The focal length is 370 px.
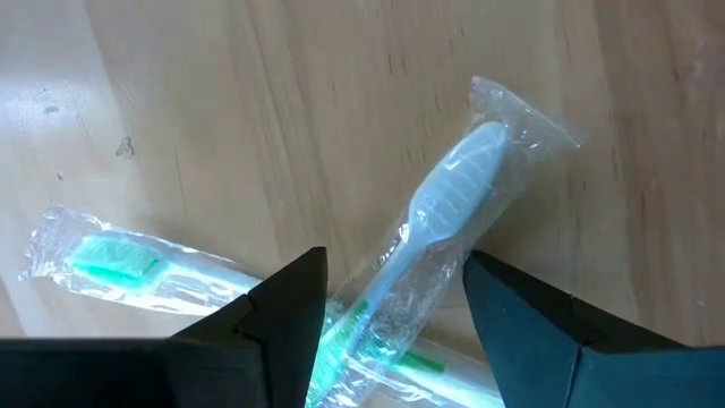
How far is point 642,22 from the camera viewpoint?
6.6 centimetres

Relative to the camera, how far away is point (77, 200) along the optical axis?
103 millimetres

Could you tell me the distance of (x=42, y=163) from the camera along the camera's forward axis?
0.10 metres

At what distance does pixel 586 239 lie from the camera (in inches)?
3.12

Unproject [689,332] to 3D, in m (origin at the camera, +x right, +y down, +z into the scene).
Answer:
(0.072, 0.028, 0.081)

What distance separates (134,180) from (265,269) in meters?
0.04

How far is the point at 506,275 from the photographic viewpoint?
8.2 cm

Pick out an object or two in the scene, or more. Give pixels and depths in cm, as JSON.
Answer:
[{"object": "wrapped brush", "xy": [436, 245], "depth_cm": 8.6}]

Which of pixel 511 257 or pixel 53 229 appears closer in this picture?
pixel 511 257

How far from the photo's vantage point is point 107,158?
9.7 centimetres

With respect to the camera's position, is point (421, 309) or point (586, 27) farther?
point (421, 309)

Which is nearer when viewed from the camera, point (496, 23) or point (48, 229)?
point (496, 23)

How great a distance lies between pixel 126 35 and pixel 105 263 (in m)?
0.06

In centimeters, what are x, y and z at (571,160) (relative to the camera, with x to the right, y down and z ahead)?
(4.3, -1.0, 7.6)

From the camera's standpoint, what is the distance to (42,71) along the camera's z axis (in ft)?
0.32

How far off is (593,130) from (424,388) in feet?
0.24

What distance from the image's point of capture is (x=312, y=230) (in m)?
0.09
